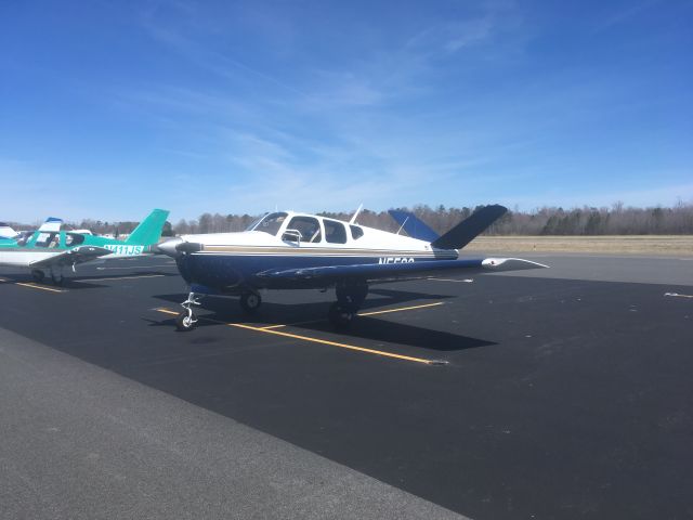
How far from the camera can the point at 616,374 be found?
6492mm

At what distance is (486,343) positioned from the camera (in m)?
8.30

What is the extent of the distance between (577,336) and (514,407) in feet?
14.6

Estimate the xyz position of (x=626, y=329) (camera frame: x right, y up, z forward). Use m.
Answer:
(5.39, -1.34, 9.51)

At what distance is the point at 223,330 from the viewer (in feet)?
31.1

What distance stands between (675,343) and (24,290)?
17.8m

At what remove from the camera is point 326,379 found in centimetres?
630

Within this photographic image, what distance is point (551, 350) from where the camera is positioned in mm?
7855

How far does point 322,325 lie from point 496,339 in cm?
344

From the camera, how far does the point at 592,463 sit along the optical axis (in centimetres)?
393

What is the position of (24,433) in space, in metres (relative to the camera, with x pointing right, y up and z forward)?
(-2.91, -1.57, 4.46)

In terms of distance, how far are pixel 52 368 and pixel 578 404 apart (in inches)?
261

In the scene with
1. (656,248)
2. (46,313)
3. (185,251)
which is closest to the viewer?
(185,251)

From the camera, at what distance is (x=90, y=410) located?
5.06 m

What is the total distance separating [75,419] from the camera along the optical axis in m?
4.80

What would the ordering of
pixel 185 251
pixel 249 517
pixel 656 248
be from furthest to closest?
pixel 656 248, pixel 185 251, pixel 249 517

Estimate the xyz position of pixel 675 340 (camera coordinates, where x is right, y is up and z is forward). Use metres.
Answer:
(5.64, -1.38, 8.48)

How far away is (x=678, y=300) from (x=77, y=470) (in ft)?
47.8

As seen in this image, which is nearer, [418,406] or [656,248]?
[418,406]

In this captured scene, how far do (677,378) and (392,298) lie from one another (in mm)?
8386

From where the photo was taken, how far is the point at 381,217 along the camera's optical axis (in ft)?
192

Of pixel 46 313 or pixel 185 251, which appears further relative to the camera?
pixel 46 313

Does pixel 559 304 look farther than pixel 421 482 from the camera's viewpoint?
Yes
